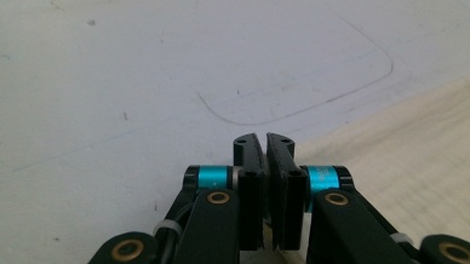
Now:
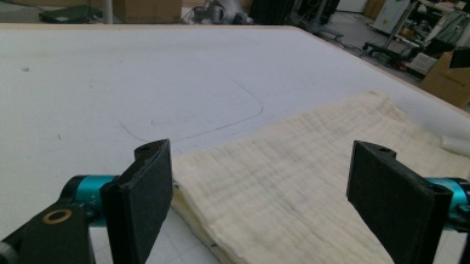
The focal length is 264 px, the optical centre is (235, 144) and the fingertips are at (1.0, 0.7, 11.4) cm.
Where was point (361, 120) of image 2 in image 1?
out of view
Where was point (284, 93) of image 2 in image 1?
[424, 40]
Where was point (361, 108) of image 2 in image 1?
out of view
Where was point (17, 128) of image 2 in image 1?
[80, 105]
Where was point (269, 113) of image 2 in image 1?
[403, 72]
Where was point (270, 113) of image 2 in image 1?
[405, 72]
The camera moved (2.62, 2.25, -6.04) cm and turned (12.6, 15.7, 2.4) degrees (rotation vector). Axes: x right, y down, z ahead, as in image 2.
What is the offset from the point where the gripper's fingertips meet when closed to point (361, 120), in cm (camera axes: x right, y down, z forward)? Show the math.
Match in image 1: out of view, so can't triangulate
Depth by eye ≈ 30.0 cm
Right of the camera ≈ 14.5 cm
Down from the camera ≈ -2.7 cm
Offset = (right, down, depth) − fingertips = (14.5, -2.7, 30.0) − (1.0, 0.7, 11.4) = (13.5, -3.4, 18.6) cm
Between the fingers? no
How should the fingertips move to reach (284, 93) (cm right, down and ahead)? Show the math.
Match in image 1: (424, 40)
Lens distortion: small
Without the rotation = (424, 40) rotated by (-12.6, -15.7, -2.4) degrees = (321, 107)
Disparity in x = 321 − 284 = 37 px
Pixels from centre = 321 − 235 = 86 px
Depth = (focal length × move right − pixels from centre × move ahead) / disparity = (264 × 2.62 − 86 × (-6.04)) / 37 = (691.68 − (-519.44)) / 37 = 1211.12 / 37 = 32.7 cm
Right of the camera = (x − centre x) × depth / focal length = (284 − 235) × 32.7 / 264 = 6.1 cm
Down from the camera = (y − centre y) × depth / focal length = (93 − 144) × 32.7 / 264 = -6.3 cm
Offset = (right, down, depth) − fingertips = (6.1, -6.3, 32.7) − (1.0, 0.7, 11.4) = (5.1, -7.0, 21.3) cm
Between the fingers? no
